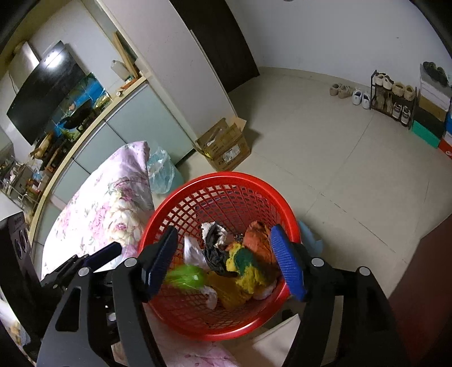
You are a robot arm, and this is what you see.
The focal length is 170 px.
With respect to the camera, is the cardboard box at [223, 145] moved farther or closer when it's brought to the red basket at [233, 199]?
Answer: closer
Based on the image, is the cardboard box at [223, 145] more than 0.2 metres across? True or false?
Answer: true
